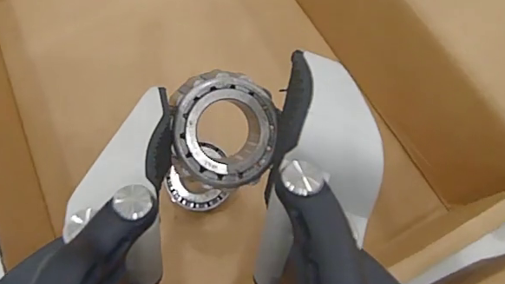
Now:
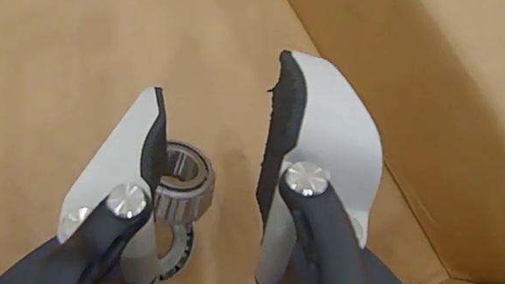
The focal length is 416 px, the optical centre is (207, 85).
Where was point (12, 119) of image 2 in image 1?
[90, 101]
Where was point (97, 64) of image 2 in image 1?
[154, 59]
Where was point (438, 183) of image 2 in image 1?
[423, 124]
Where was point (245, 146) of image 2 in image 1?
hidden
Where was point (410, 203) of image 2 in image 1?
[407, 149]
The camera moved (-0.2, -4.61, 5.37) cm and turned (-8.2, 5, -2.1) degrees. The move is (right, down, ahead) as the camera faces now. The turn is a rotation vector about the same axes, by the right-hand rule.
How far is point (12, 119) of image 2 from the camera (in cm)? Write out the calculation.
Match in image 1: (90, 101)
Lens distortion: small
Corrected for the turn = (90, 101) rotated by (8.2, -5, 2.1) degrees = (49, 36)
Shift in y = 36 - 119 = -83 px
Pixels from centre = 36 - 85 = -49 px
Depth = (focal length * move down - pixels from centre * move ahead) / shift = (416 * (-4.61) - (-49) * 5.37) / (-83) = (-1917.76 - (-263.13)) / (-83) = -1654.63 / (-83) = 19.9 cm
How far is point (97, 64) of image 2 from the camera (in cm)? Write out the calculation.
Match in image 1: (154, 59)
Lens distortion: small
Corrected for the turn = (154, 59) rotated by (8.2, -5, 2.1) degrees = (117, -5)
Shift in y = -5 - 64 = -69 px
Pixels from centre = -5 - 85 = -90 px
Depth = (focal length * move down - pixels from centre * move ahead) / shift = (416 * (-4.61) - (-90) * 5.37) / (-69) = (-1917.76 - (-483.3)) / (-69) = -1434.46 / (-69) = 20.8 cm
